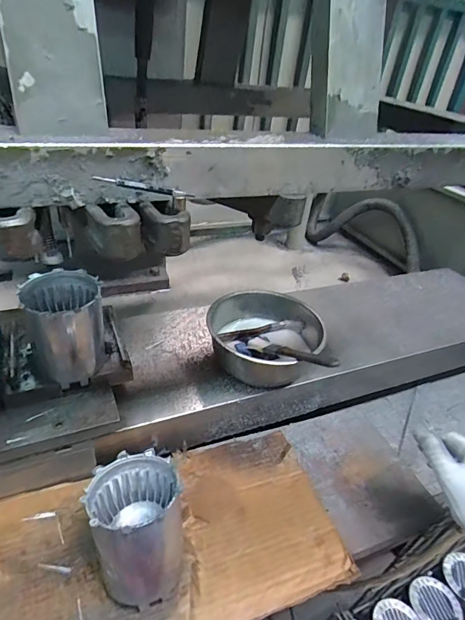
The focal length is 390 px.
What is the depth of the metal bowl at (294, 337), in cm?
65.2
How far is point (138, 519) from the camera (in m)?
0.378
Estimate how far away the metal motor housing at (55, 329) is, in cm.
50.7
